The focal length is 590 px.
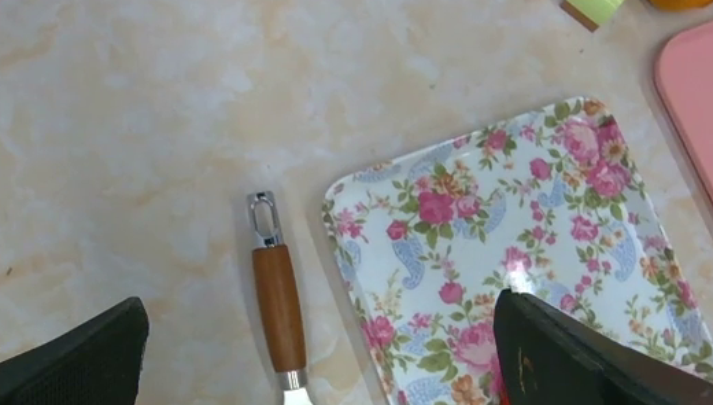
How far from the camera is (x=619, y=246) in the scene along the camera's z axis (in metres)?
0.411

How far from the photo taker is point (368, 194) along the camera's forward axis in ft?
1.315

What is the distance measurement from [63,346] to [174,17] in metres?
0.354

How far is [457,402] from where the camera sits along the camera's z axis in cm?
37.8

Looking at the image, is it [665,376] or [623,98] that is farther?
[623,98]

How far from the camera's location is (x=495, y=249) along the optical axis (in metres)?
0.401

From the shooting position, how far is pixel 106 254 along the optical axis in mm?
375

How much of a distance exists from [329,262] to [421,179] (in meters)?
0.084

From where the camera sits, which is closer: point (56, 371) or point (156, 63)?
point (56, 371)

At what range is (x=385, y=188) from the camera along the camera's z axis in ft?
1.321

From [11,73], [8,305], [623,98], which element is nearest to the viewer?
[8,305]

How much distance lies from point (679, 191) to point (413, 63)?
0.684 feet

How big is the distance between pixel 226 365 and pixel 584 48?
336 millimetres

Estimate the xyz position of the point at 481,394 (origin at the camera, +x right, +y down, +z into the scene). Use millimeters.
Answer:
(81, 124, 380)

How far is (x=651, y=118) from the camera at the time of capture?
0.436 metres

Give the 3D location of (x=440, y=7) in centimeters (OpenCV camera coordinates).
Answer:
(6.0, -14.0, 43.6)

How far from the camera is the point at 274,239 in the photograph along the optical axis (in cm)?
36.9

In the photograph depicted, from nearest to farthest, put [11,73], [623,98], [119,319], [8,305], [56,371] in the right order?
1. [56,371]
2. [119,319]
3. [8,305]
4. [11,73]
5. [623,98]

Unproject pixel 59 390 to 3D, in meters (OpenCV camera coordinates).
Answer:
(-0.049, 0.031, 0.094)

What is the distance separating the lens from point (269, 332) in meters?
0.358

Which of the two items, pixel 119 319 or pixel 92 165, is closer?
pixel 119 319

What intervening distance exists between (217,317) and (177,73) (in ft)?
0.553

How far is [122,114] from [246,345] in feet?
0.575
